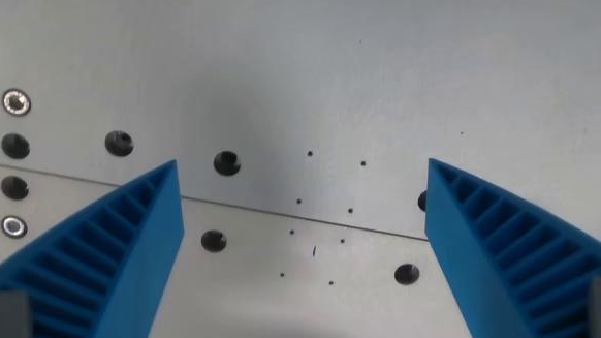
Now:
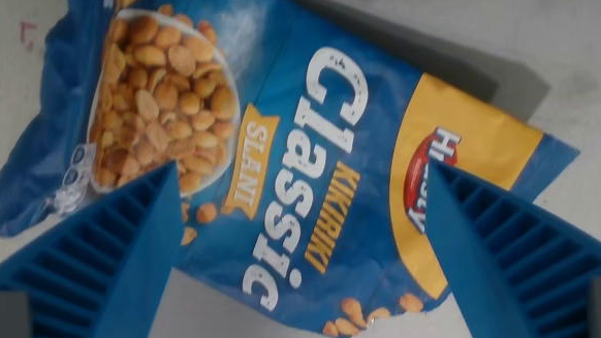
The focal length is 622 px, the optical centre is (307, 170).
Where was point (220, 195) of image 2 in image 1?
out of view
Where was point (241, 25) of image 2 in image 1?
out of view
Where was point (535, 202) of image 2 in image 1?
out of view
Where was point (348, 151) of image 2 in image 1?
out of view
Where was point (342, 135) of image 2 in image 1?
out of view
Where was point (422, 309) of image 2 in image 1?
out of view
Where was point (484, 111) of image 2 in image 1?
out of view
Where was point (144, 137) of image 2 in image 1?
out of view
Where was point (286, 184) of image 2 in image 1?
out of view
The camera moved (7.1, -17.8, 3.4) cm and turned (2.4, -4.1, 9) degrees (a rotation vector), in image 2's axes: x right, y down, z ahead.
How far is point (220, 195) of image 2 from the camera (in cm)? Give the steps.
Same point in image 1: out of view, so can't triangulate
Depth ~ 29.3 cm
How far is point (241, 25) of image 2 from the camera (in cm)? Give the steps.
Same point in image 1: out of view, so can't triangulate
Depth ~ 26.0 cm
